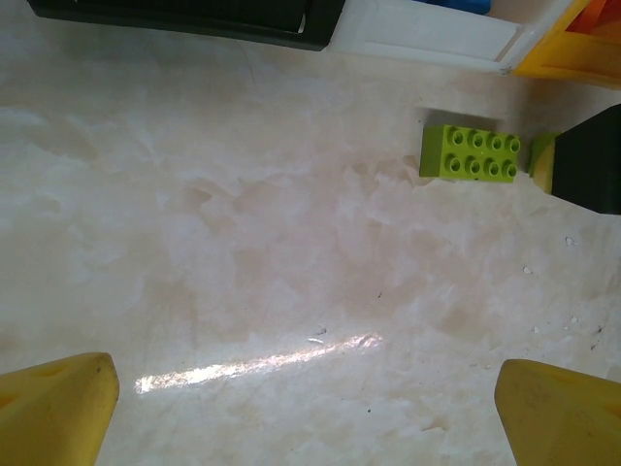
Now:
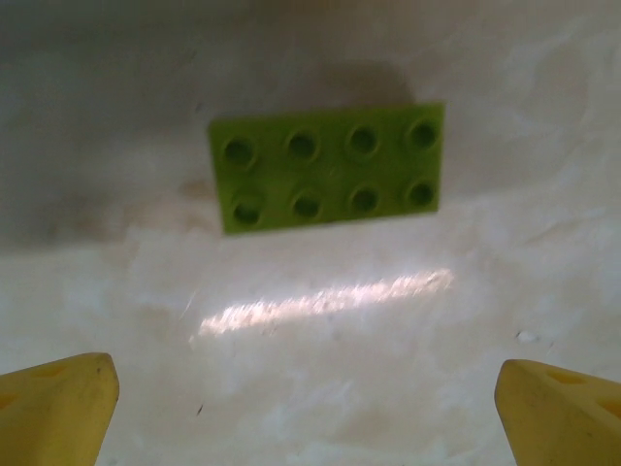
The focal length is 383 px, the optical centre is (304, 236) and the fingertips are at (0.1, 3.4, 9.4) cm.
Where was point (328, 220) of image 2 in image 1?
[477, 178]
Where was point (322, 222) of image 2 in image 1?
[474, 178]
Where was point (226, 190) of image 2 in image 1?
[446, 154]
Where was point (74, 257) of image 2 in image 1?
[349, 184]
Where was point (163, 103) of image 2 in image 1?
[406, 116]
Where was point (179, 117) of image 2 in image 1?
[410, 124]
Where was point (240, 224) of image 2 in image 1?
[448, 170]
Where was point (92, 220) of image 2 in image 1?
[363, 166]
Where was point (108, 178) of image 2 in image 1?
[376, 146]
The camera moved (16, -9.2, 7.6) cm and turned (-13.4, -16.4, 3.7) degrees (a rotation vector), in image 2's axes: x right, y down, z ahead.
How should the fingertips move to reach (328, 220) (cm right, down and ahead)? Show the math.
In image 1: (477, 178)
Lens distortion: small
Corrected for the turn = (477, 178) rotated by (13.4, 16.4, -3.7) degrees = (647, 38)
Parallax in x = 647 - 328 = 319 px
Pixels from centre = 647 - 304 = 343 px
Depth = (focal length · move right - pixels from centre · move ahead) / parallax = (383 · 16 - 343 · 7.6) / 319 = (6128 - 2606.8) / 319 = 3521.2 / 319 = 11.0 cm
Right of the camera = (x - centre x) · depth / focal length = (328 - 304) · 11.0 / 383 = 0.7 cm
Down from the camera = (y - centre y) · depth / focal length = (220 - 236) · 11.0 / 383 = -0.5 cm
From the fingertips = (right, down, depth) - fingertips = (0.7, -0.5, 11.0) - (0.1, 3.4, 9.4) = (0.6, -3.9, 1.6) cm
Would the fingertips close on that exact spot? no
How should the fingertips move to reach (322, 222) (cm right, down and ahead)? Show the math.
In image 1: (474, 178)
Lens distortion: small
Corrected for the turn = (474, 178) rotated by (13.4, 16.4, -3.7) degrees = (643, 39)
Parallax in x = 643 - 322 = 321 px
Pixels from centre = 643 - 304 = 339 px
Depth = (focal length · move right - pixels from centre · move ahead) / parallax = (383 · 16 - 339 · 7.6) / 321 = (6128 - 2576.4) / 321 = 3551.6 / 321 = 11.1 cm
Right of the camera = (x - centre x) · depth / focal length = (322 - 304) · 11.1 / 383 = 0.5 cm
Down from the camera = (y - centre y) · depth / focal length = (222 - 236) · 11.1 / 383 = -0.4 cm
From the fingertips = (right, down, depth) - fingertips = (0.5, -0.4, 11.1) - (0.1, 3.4, 9.4) = (0.4, -3.8, 1.7) cm
Would the fingertips close on that exact spot? no
